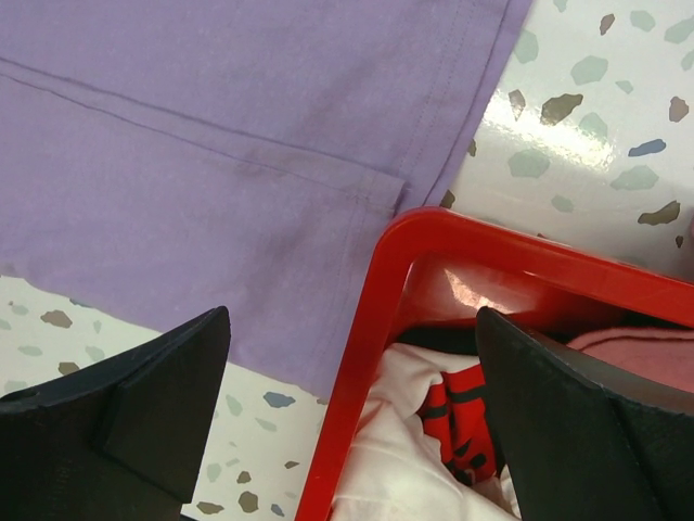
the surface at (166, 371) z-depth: 3.9 in
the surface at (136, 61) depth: 8.5 in
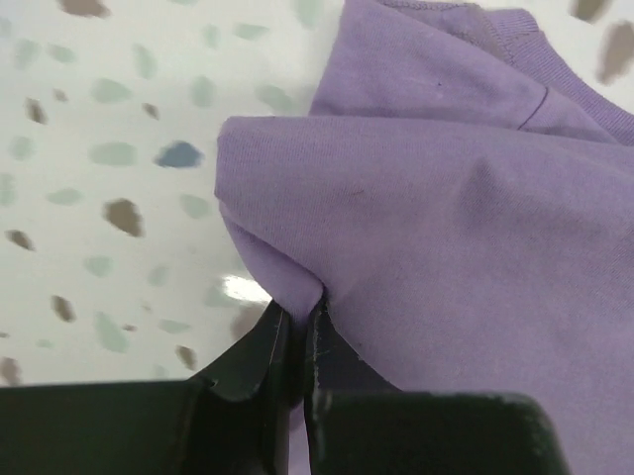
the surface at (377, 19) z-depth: 5.4 in
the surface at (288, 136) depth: 4.9 in
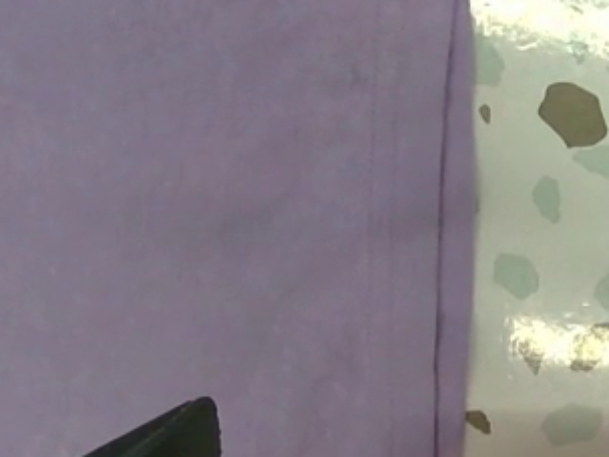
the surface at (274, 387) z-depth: 9.9 in
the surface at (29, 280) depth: 10.0 in
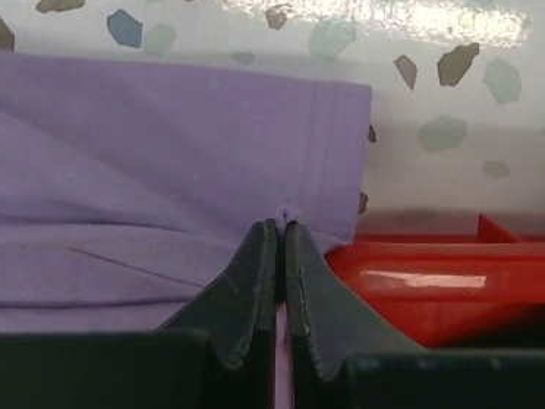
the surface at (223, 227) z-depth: 9.0 in
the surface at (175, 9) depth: 8.4 in
